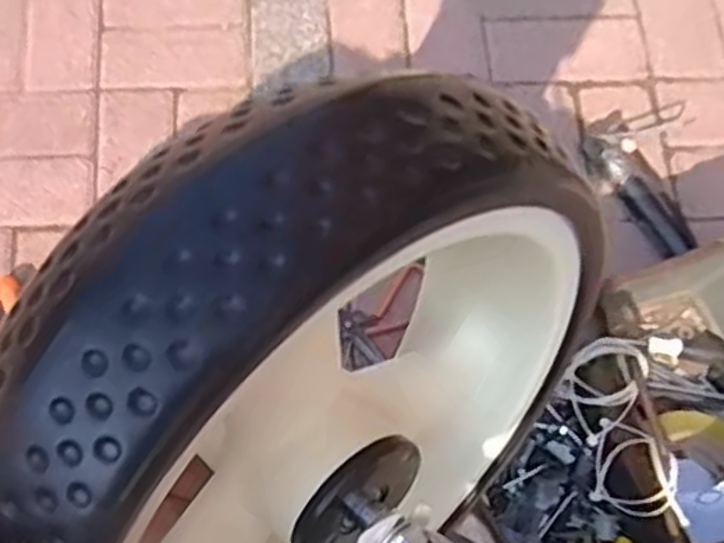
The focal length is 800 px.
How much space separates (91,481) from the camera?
0.532ft

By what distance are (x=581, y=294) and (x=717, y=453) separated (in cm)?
68.6

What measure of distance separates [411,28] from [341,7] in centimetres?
9.3

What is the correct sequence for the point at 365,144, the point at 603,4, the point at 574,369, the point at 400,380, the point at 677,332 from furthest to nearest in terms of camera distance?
the point at 603,4 → the point at 677,332 → the point at 574,369 → the point at 400,380 → the point at 365,144

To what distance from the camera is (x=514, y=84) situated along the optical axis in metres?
1.105

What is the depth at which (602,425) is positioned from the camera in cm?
80.4

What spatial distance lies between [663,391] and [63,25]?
849 mm

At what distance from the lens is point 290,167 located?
18.2cm

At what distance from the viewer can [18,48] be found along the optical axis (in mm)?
1029

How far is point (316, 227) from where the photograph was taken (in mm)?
175

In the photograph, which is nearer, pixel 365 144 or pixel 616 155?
pixel 365 144

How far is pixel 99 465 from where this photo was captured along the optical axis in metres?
0.162

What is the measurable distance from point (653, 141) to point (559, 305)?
2.868 feet

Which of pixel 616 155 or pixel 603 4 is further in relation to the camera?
pixel 603 4

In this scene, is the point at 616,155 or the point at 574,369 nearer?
the point at 574,369

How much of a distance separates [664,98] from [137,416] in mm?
1089

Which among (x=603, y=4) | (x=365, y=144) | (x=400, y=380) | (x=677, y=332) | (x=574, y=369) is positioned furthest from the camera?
(x=603, y=4)

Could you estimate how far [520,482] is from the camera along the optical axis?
2.822 ft

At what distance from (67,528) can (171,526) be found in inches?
4.18

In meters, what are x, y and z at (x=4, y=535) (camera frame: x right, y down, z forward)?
(-0.081, 0.060, 0.164)

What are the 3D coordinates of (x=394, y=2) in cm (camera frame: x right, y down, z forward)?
(2.5, -33.7, 115.2)

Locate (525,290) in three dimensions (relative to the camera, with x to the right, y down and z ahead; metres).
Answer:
(0.053, 0.009, 0.305)

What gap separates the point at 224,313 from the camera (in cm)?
16.5
